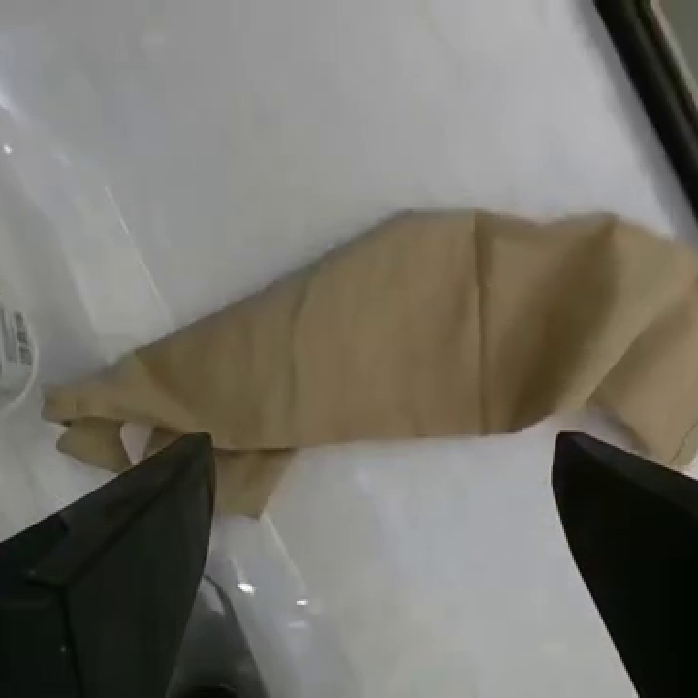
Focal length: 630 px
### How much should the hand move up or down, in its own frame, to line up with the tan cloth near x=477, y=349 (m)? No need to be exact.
0.07 metres down

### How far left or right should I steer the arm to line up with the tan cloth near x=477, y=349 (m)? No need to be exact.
0.07 metres right

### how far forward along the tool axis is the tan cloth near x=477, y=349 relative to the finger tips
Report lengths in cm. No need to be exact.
23 centimetres

